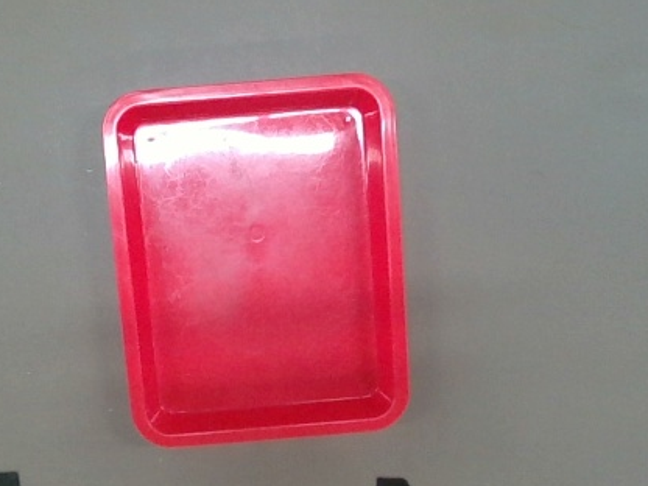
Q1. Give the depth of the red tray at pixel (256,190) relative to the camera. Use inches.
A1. Around 22.6 in.

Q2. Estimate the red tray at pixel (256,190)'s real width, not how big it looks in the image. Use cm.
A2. Around 26.2 cm across.

